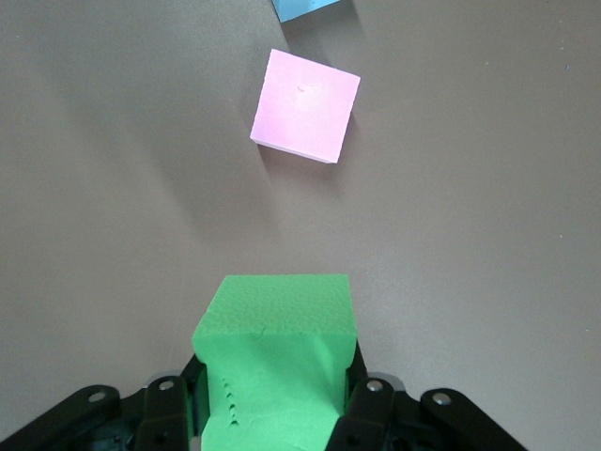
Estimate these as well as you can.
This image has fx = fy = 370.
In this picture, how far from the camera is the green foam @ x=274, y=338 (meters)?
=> Roughly 0.122 meters
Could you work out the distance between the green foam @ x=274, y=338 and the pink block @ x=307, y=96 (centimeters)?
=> Roughly 17.6 centimeters
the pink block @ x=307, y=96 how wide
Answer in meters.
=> Roughly 0.061 meters
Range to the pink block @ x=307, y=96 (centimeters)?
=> Roughly 24.4 centimeters
